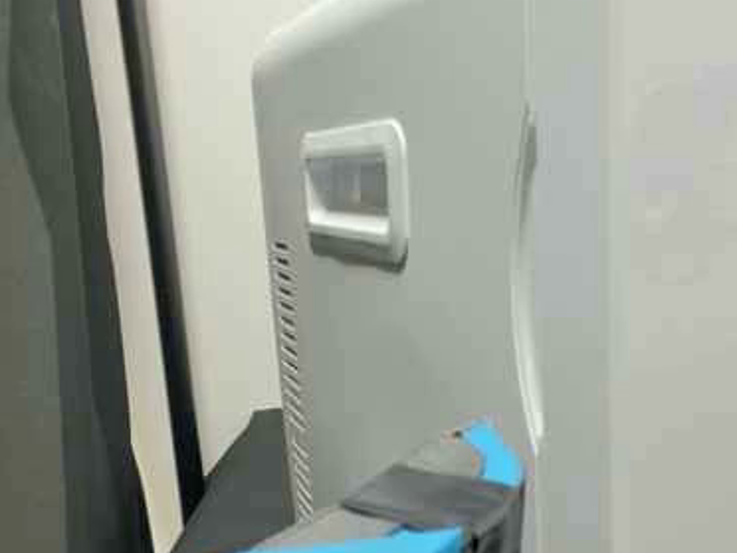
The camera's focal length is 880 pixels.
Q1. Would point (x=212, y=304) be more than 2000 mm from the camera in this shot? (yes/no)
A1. No.

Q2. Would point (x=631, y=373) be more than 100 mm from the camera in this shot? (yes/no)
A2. Yes.

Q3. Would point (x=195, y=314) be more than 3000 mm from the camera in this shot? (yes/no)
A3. No.

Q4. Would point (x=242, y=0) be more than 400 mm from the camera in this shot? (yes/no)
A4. Yes.

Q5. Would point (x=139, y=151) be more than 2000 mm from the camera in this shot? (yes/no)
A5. No.

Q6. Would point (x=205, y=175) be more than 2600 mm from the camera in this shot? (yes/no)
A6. No.

